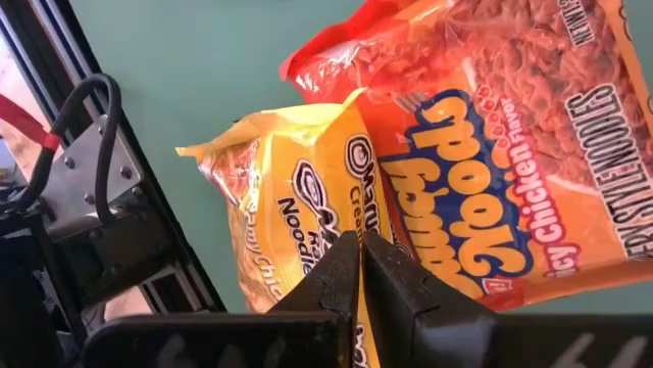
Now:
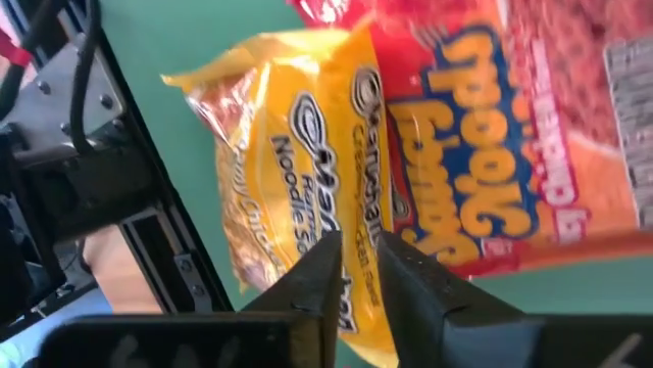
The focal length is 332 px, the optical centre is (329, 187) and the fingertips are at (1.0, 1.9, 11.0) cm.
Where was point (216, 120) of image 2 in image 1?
[227, 185]
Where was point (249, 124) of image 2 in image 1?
[257, 188]
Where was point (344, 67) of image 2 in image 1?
[337, 137]
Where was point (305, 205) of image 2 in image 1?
[313, 258]
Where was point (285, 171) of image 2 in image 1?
[292, 228]
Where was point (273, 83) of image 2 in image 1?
[276, 153]
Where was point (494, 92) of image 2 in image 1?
[473, 145]
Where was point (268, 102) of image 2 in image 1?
[272, 169]
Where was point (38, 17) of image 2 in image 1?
[66, 105]
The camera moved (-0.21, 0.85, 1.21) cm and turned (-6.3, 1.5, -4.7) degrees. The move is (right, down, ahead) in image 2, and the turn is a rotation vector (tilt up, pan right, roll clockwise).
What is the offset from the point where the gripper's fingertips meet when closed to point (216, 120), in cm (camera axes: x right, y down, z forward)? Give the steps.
In image 1: (227, 185)
Lens distortion: small, but the parallax is too slight for a reliable depth
Estimated depth: about 15.6 cm
Right of the camera = (x - centre x) * depth / focal length = (216 - 329) * 15.6 / 332 = -5.3 cm
Down from the camera = (y - centre y) * depth / focal length = (120 - 187) * 15.6 / 332 = -3.1 cm
Offset = (right, down, depth) - fingertips = (-5.3, -3.1, 15.6) - (1.0, 1.9, 11.0) = (-6.3, -5.0, 4.6) cm
Would closing now pinch that exact spot? no
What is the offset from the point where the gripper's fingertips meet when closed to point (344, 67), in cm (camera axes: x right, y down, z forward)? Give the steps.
In image 1: (337, 137)
Lens distortion: small
Without the rotation = (337, 137) rotated by (6.3, -1.5, 4.7) degrees = (334, 99)
Disparity in y = 99 - 67 = 32 px
Pixels from centre = 99 - 187 = -88 px
Depth = (focal length * move down - pixels from centre * move ahead) / disparity = (332 * 0.85 - (-88) * 1.21) / 32 = (282.2 - (-106.48)) / 32 = 388.68 / 32 = 12.1 cm
Right of the camera = (x - centre x) * depth / focal length = (344 - 329) * 12.1 / 332 = 0.5 cm
Down from the camera = (y - centre y) * depth / focal length = (67 - 187) * 12.1 / 332 = -4.4 cm
Offset = (right, down, depth) - fingertips = (0.5, -4.4, 12.1) - (1.0, 1.9, 11.0) = (-0.5, -6.3, 1.1) cm
Would closing now pinch that exact spot? no
